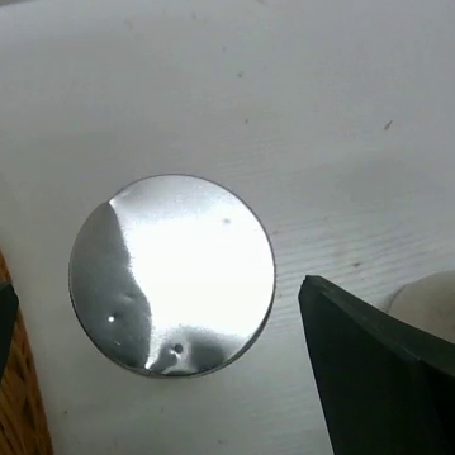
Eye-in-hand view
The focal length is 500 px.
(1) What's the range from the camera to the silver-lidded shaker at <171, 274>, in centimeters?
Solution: In camera coordinates, the silver-lidded shaker at <171, 274> has a depth of 13.7 centimeters.
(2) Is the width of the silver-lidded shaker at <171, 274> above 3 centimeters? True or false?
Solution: true
